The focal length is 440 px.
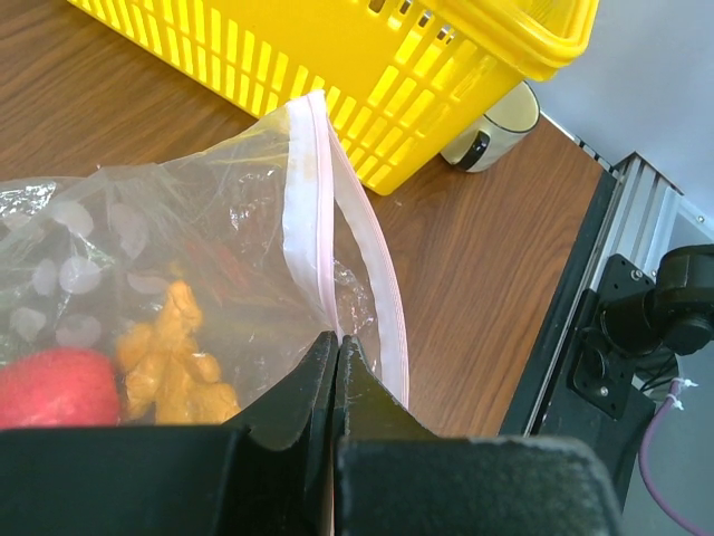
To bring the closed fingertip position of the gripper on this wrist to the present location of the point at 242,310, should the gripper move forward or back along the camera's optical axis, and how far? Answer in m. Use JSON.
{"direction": "forward", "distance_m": 0.150}

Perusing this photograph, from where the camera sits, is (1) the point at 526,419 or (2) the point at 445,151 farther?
(2) the point at 445,151

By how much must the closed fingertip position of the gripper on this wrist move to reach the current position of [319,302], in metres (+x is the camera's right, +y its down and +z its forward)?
(-0.006, -0.014, -0.004)

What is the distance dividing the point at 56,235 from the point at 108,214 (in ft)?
0.118

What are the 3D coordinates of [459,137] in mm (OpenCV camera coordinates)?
(99, -139, 452)

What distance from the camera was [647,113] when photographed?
0.589 meters

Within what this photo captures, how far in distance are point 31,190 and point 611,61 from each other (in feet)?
2.164

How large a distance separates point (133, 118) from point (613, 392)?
0.552m

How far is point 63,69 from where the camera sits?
15.05 inches

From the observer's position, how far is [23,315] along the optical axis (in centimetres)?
27.8

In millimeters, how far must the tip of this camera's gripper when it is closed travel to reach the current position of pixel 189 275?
198

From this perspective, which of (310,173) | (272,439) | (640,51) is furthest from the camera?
(640,51)

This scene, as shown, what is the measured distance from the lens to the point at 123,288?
29.9 centimetres

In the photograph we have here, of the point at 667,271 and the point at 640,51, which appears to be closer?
the point at 667,271

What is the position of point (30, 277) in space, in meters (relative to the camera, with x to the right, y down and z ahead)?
(-0.222, 0.004, 0.286)

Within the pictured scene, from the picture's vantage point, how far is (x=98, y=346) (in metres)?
0.281

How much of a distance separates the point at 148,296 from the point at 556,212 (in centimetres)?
47.0

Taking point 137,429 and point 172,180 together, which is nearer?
point 137,429

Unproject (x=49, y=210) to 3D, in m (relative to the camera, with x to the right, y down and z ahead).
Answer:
(-0.228, -0.044, 0.311)

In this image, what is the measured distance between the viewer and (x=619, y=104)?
1.964 ft

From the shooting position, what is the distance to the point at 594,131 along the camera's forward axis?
0.645 meters

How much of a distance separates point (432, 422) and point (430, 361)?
55 millimetres

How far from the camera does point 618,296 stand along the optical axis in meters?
0.518

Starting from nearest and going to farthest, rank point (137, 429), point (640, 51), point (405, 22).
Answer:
point (137, 429) < point (405, 22) < point (640, 51)

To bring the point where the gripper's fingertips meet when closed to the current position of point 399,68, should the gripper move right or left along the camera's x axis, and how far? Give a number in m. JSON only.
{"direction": "right", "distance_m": 0.033}

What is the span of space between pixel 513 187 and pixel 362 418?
506mm

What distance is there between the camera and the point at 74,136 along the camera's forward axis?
36.5 centimetres
